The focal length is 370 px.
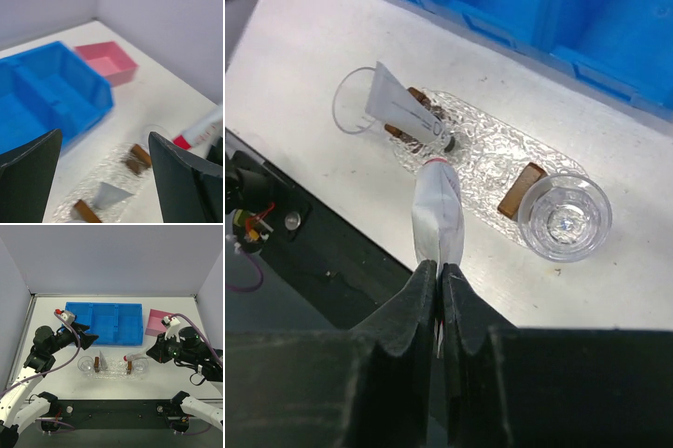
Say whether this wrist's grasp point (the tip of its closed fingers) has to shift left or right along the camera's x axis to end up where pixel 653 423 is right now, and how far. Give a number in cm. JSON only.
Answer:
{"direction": "right", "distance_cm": 2.0}

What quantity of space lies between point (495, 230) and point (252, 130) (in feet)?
1.55

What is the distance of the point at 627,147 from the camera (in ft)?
1.34

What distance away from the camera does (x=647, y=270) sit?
0.39 meters

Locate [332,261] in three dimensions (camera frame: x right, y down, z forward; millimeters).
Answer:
(-175, 56, 547)

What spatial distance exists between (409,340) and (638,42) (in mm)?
466

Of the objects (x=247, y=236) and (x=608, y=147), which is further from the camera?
(x=247, y=236)

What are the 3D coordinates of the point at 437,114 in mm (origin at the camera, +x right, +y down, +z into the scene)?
(-16, -147, 491)

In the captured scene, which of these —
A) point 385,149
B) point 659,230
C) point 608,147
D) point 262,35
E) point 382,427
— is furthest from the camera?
point 262,35

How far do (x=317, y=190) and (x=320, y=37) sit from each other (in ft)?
0.83

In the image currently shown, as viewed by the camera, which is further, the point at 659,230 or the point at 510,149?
the point at 510,149

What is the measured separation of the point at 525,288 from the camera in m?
0.44

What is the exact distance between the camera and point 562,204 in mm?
395

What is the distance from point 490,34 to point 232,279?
562 millimetres

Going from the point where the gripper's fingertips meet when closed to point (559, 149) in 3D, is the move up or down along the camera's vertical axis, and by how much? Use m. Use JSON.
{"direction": "up", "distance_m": 0.106}

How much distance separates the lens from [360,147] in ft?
1.79

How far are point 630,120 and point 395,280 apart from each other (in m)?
0.35

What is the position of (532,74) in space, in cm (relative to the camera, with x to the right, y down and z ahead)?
(10.4, -18.7, 45.6)

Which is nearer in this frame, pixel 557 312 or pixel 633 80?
pixel 633 80

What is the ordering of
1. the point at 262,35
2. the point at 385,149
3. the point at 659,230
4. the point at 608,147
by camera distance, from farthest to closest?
the point at 262,35
the point at 385,149
the point at 608,147
the point at 659,230

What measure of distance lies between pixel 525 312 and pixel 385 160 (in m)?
0.28

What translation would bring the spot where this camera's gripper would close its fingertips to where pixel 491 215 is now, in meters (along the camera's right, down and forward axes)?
(0.057, -0.029, 0.311)

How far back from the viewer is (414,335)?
0.239ft

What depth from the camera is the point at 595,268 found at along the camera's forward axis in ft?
1.35

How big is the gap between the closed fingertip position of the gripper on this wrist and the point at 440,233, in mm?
14

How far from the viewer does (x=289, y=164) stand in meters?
0.60

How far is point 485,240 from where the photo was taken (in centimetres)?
46.3
